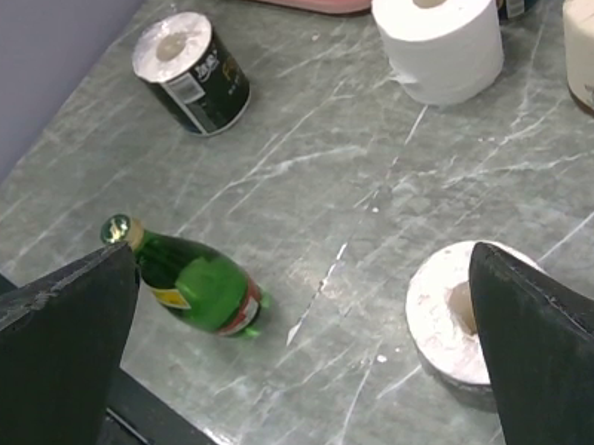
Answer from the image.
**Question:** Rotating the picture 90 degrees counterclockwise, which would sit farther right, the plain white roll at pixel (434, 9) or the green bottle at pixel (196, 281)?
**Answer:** the green bottle

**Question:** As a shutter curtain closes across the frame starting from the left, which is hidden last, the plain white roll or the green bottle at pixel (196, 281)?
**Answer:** the plain white roll

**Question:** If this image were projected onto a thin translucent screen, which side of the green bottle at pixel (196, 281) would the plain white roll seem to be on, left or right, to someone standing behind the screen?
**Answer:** left

